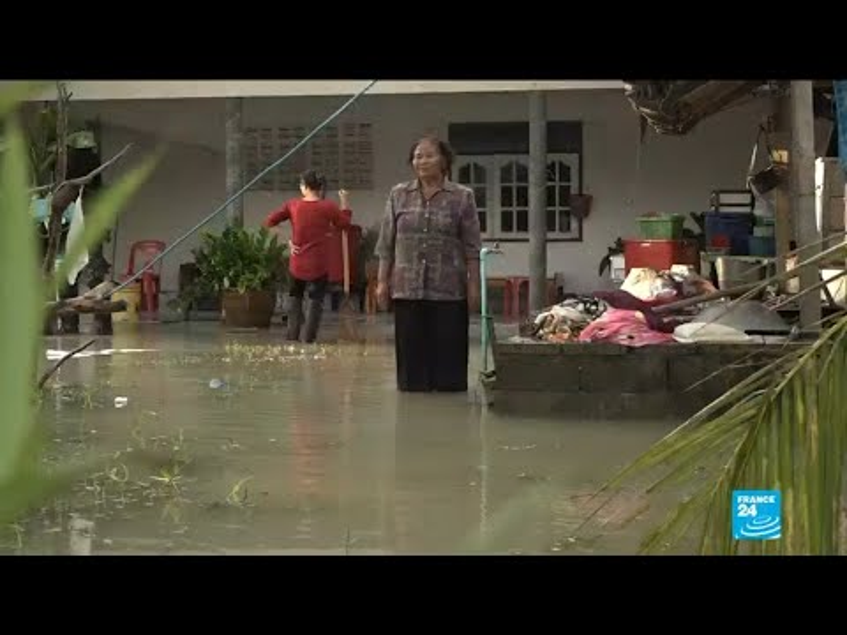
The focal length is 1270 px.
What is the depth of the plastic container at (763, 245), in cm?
1132.4
